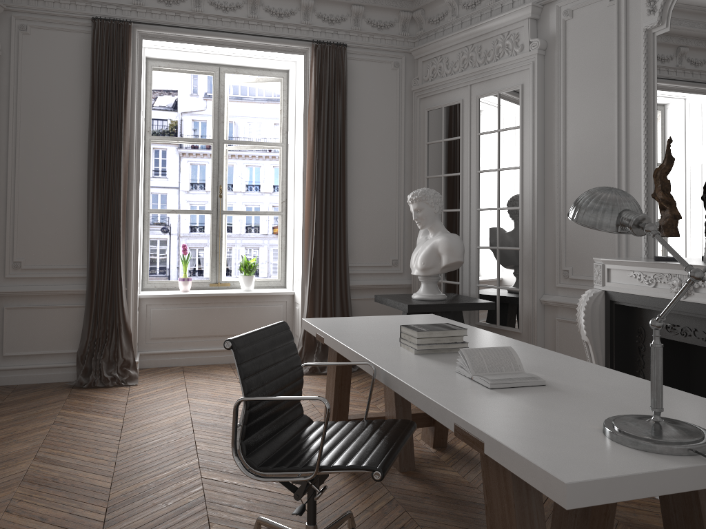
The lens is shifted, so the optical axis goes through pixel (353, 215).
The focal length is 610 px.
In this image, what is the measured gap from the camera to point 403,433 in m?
2.25

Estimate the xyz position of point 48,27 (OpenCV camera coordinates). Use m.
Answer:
(-2.61, -1.60, 5.22)

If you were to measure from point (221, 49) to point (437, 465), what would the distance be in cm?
422

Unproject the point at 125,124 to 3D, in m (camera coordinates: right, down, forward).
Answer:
(-1.98, -0.79, 5.30)

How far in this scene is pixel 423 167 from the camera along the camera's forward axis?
6.01 metres

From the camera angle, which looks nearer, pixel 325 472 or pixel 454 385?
pixel 325 472

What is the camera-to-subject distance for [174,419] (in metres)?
4.17

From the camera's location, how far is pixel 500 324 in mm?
5131

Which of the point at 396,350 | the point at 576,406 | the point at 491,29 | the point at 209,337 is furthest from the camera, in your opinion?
the point at 209,337

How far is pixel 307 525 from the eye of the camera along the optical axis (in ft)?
7.34

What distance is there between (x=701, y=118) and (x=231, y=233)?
22.3ft

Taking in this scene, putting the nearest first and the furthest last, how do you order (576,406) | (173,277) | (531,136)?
1. (576,406)
2. (531,136)
3. (173,277)

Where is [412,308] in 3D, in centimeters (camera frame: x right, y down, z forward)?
(45, 71, 463)

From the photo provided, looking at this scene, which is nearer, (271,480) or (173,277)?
(271,480)

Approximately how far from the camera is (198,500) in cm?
293

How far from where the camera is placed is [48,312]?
517 cm

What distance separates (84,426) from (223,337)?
2.01 metres

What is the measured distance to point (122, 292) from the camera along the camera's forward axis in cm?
527

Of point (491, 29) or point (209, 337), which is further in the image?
point (209, 337)

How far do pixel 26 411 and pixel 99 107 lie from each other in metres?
2.51

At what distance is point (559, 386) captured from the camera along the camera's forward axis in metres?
2.19

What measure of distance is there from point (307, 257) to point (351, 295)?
0.62 meters

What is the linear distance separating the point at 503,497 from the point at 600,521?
377 millimetres
